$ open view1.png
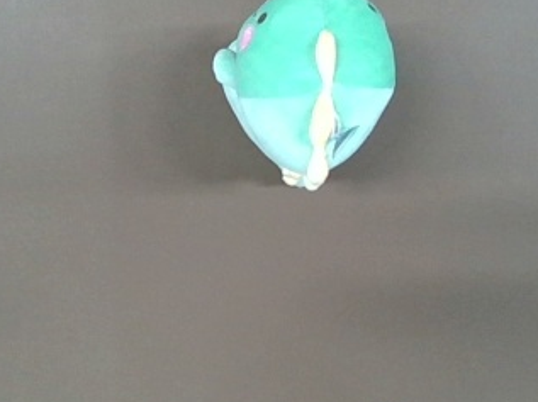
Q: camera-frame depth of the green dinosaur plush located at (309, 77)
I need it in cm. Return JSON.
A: {"estimate_cm": 39.8}
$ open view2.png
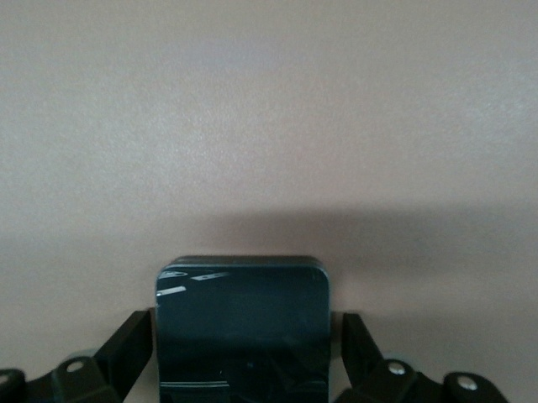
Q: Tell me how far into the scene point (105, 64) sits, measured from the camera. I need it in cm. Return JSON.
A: {"estimate_cm": 14.6}
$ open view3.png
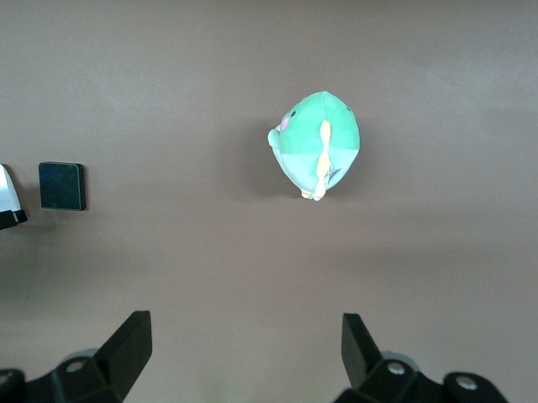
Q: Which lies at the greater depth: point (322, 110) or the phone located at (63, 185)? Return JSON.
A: {"estimate": "phone located at (63, 185)"}
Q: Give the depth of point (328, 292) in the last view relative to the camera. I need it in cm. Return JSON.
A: {"estimate_cm": 61.9}
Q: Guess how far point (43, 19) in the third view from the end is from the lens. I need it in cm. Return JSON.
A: {"estimate_cm": 55.1}
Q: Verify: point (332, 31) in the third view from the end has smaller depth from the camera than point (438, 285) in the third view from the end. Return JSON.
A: {"estimate": true}
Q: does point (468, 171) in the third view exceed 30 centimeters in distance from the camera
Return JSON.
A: {"estimate": true}
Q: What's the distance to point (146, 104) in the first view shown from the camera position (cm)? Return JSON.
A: {"estimate_cm": 57.0}
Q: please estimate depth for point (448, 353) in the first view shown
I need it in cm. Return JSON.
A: {"estimate_cm": 63.0}
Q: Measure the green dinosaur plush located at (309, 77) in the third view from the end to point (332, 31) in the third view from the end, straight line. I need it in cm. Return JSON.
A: {"estimate_cm": 3.0}
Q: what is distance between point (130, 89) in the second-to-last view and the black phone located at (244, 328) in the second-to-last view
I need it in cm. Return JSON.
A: {"estimate_cm": 11.7}
